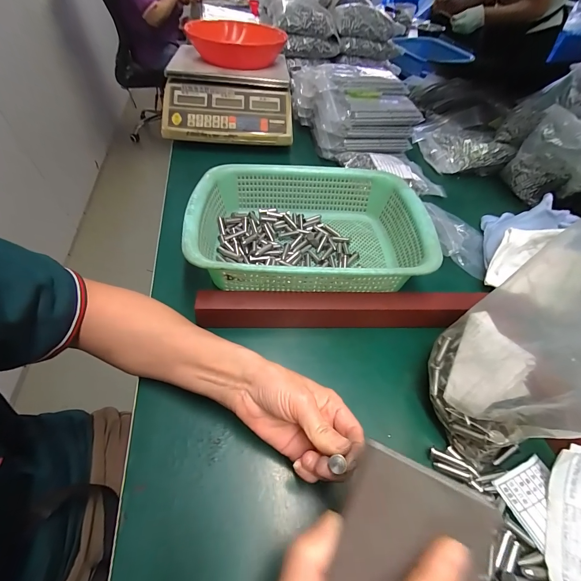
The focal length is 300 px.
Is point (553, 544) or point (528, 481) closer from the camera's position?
point (553, 544)

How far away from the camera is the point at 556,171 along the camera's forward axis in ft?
1.750

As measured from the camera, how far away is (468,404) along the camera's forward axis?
9.94 inches

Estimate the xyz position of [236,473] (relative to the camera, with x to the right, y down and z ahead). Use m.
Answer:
(-0.046, 0.156, 0.251)

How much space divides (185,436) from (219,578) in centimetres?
10.1

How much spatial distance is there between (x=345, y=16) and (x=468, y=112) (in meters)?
0.413

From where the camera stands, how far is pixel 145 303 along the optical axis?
29.8 centimetres

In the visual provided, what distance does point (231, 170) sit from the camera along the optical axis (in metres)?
0.428

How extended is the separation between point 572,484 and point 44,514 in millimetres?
479

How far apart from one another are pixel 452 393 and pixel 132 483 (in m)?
0.280

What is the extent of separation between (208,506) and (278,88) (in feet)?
2.248

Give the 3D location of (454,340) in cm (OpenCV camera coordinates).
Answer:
(16.7, 5.1, 30.1)

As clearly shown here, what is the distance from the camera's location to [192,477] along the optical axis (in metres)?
0.246

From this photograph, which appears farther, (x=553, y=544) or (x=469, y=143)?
(x=469, y=143)

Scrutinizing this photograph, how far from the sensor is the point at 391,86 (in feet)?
1.988

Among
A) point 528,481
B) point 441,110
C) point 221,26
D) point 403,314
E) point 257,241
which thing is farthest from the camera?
point 441,110

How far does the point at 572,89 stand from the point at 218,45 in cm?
66.4

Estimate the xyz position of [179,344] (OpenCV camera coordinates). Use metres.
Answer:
(-0.102, 0.049, 0.272)

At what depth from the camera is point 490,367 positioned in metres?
0.253

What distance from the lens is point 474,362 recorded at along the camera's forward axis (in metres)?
0.263

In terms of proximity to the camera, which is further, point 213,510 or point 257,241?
point 257,241

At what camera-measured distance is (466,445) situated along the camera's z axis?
0.263m

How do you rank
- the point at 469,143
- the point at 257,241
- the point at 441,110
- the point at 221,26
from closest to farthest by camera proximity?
the point at 257,241, the point at 469,143, the point at 221,26, the point at 441,110
